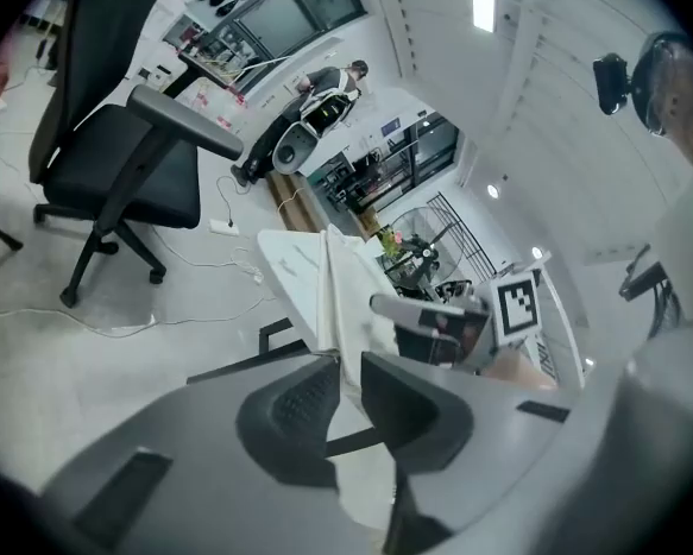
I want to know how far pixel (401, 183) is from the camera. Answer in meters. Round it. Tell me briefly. Approximately 5.6m.
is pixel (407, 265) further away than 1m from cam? Yes.
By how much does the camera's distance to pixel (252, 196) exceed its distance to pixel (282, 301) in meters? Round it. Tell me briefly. Just about 1.4m.
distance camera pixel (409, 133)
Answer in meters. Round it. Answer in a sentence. I'd estimate 3.6m.
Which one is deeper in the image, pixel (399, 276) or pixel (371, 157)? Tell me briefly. pixel (371, 157)
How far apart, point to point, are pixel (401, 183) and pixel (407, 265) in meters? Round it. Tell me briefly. approx 5.2m
